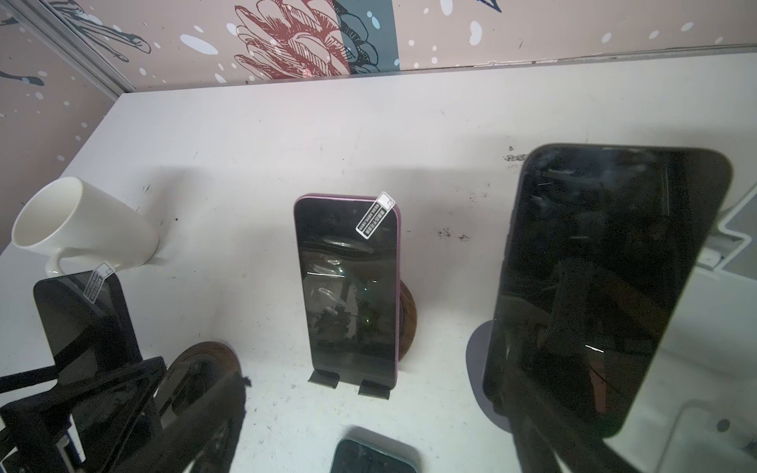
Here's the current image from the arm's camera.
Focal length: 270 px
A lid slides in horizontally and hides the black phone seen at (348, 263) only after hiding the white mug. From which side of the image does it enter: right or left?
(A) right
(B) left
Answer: B
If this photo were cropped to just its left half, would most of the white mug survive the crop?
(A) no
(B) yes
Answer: B
